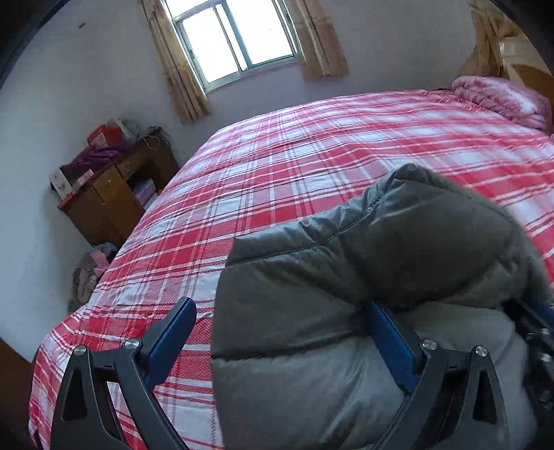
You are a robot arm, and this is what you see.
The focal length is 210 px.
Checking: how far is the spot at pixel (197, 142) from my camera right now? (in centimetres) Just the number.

190.5

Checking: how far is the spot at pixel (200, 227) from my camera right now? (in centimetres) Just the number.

35.4

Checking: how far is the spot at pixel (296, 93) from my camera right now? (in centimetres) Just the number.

158.7

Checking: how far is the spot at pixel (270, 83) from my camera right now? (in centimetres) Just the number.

153.5

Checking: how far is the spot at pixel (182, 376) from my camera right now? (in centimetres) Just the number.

16.6

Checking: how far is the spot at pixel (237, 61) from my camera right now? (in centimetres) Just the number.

142.5

